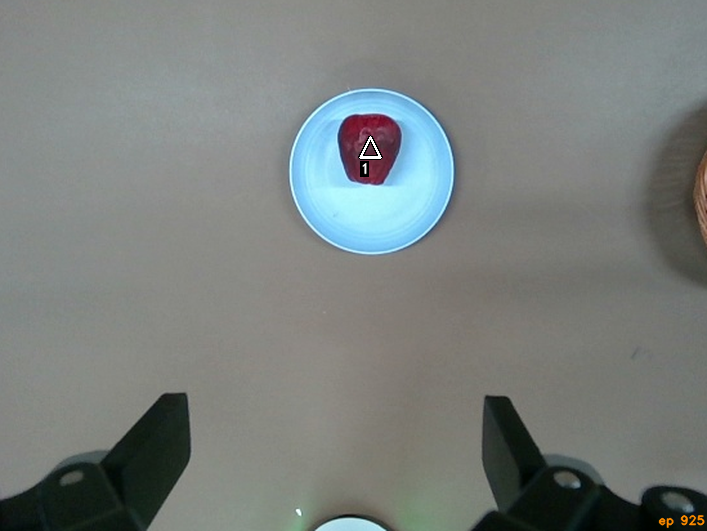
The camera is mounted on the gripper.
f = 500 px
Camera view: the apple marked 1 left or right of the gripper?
In this image, the apple marked 1 sits on the gripper's right.
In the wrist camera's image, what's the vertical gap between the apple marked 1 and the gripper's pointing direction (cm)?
Viewed through the wrist-mounted camera, the apple marked 1 is displaced vertically from the gripper's boresight by 12.6 cm up.
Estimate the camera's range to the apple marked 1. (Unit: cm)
The apple marked 1 sits 55.4 cm from the camera.
